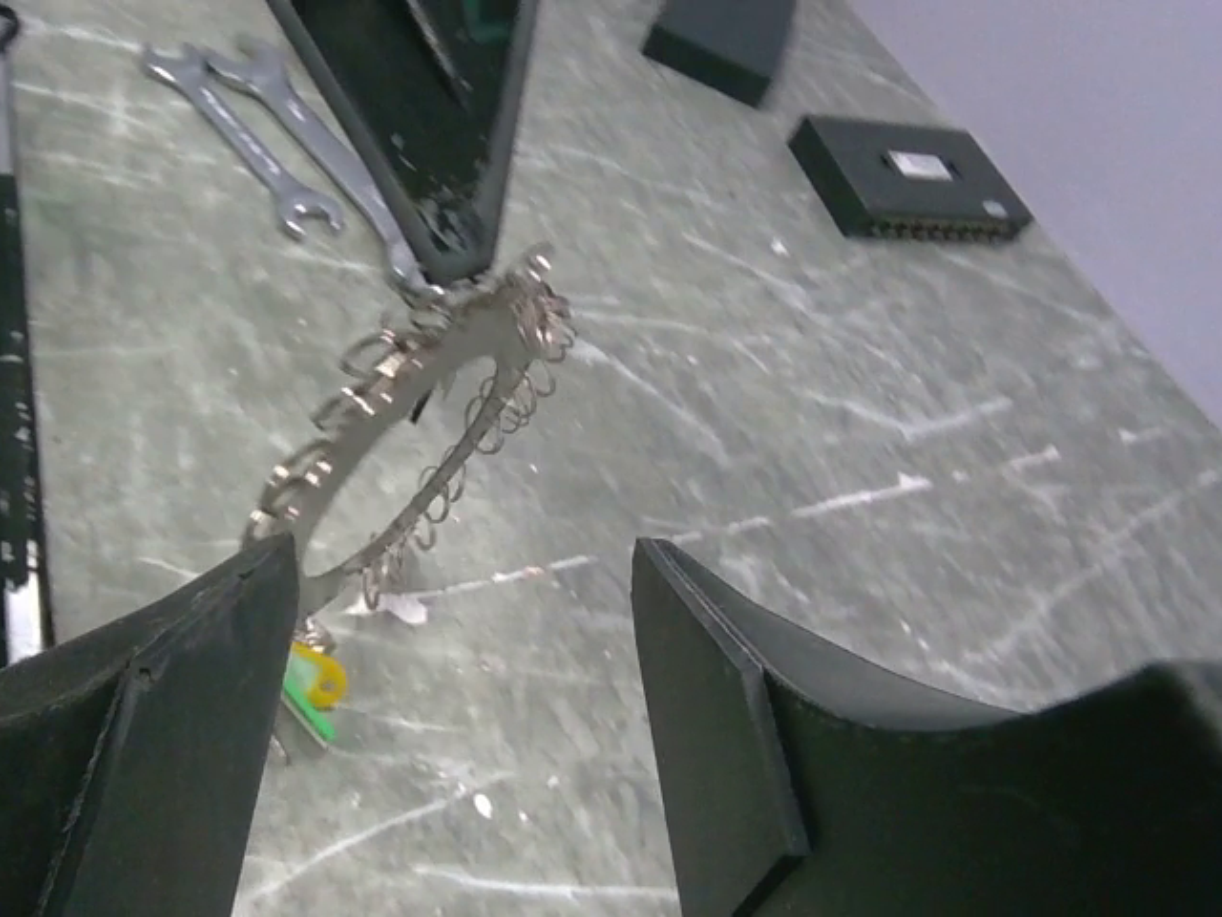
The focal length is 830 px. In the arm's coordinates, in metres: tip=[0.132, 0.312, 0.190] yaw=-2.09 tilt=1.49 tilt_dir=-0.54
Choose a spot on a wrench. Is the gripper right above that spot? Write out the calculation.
Wrench: pixel (176, 71)
Spot straight below the gripper: (358, 795)
Offset right in the image ~ -0.146 m
Offset up in the image ~ 0.380 m
Image right, in the arm's axes = (cos(yaw), sin(yaw)) = (cos(-2.09), sin(-2.09)) = (-0.496, -0.868)
Image up, in the arm's axes = (-sin(yaw), cos(yaw)) = (0.868, -0.496)
Move = offset right * image right + offset up * image up = -0.146 * (-0.496, -0.868) + 0.380 * (0.868, -0.496) = (0.402, -0.062) m
Goal = tip + move = (0.132, 0.312) + (0.402, -0.062) = (0.534, 0.250) m
Distance to move = sqrt(0.402**2 + (-0.062)**2) = 0.407 m
Lined up (within 0.02 m)? 0.407 >= 0.02, so no
